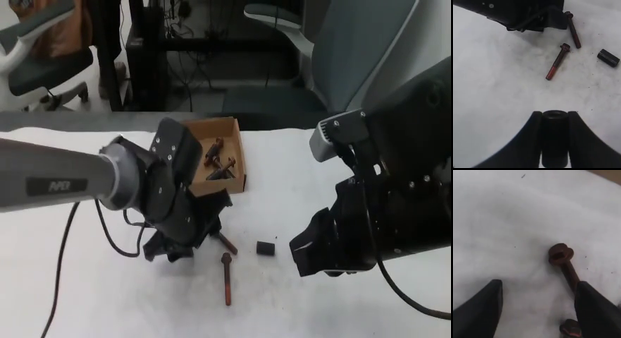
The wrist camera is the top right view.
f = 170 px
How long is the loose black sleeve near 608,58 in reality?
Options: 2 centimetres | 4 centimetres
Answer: 4 centimetres
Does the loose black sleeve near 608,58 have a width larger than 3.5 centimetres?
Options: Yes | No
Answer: No
